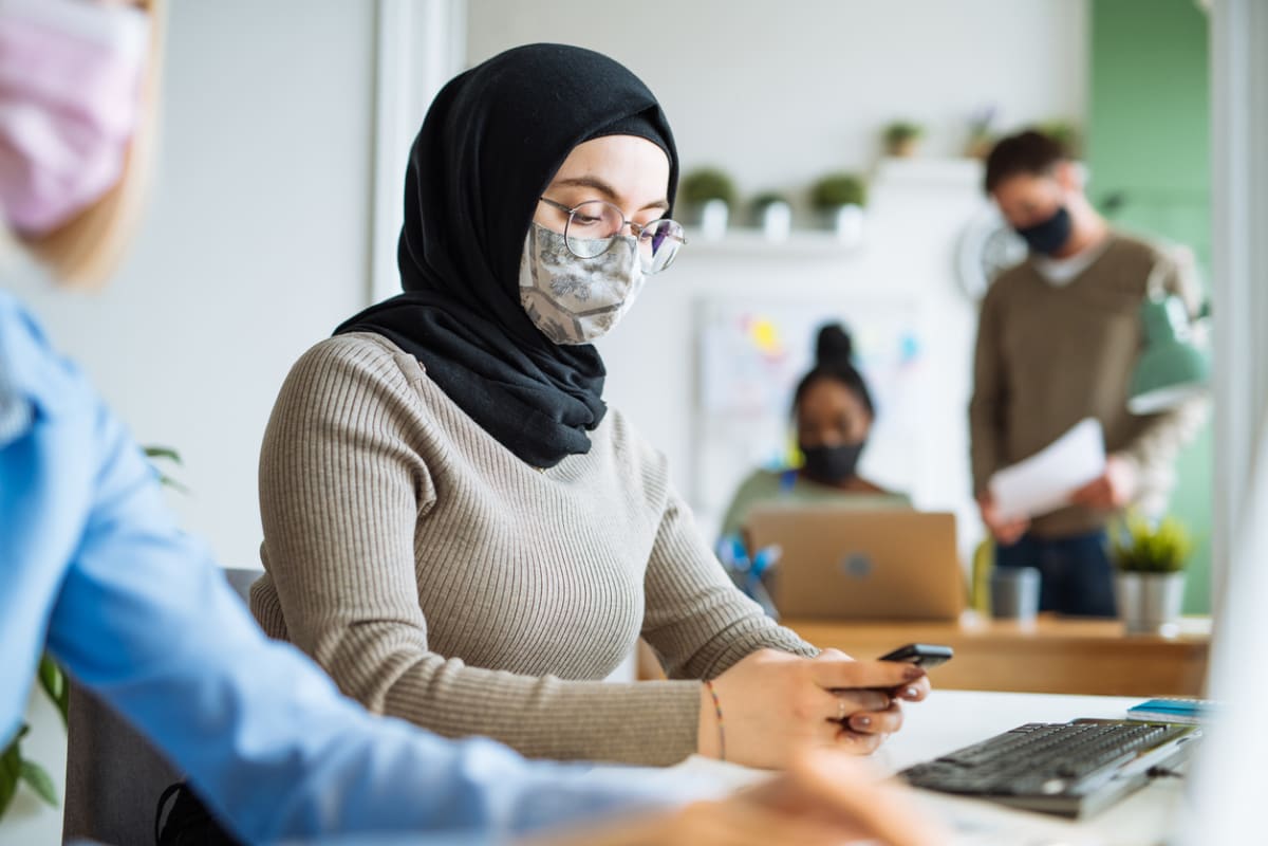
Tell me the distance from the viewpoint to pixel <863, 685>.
62.9 inches.
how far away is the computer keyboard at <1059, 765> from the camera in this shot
57.4 inches.
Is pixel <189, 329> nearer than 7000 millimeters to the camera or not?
Yes.
